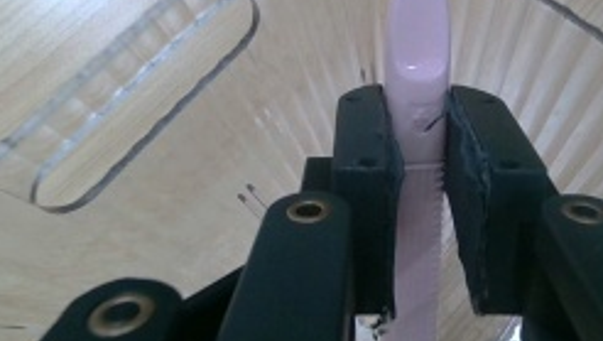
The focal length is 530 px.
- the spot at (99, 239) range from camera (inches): 8.3
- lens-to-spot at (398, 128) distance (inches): 3.7
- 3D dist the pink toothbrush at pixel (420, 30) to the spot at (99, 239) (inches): 6.3
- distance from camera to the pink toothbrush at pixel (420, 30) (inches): 3.6
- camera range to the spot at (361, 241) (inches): 3.2
